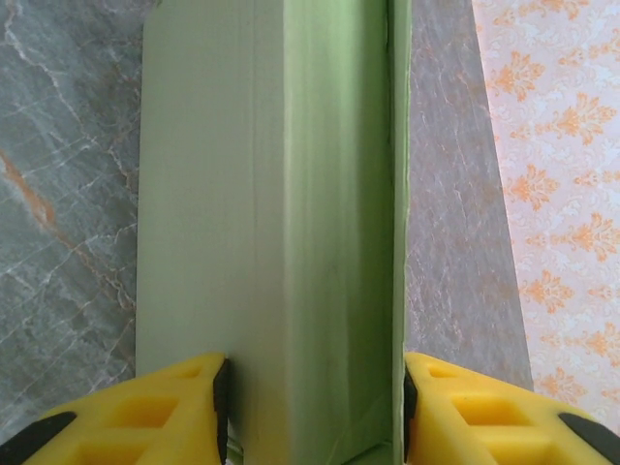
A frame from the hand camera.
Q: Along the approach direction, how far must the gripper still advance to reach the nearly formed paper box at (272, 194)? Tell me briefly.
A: 1.0 cm from the fingertips.
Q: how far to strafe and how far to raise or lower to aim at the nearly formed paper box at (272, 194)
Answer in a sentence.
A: Translate 0.9 cm left and 4.3 cm up.
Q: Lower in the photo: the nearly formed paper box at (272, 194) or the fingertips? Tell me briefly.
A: In the photo, the fingertips appear lower than the nearly formed paper box at (272, 194).
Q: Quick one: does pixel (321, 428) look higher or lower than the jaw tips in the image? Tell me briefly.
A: Pixel (321, 428) is lower in the image.
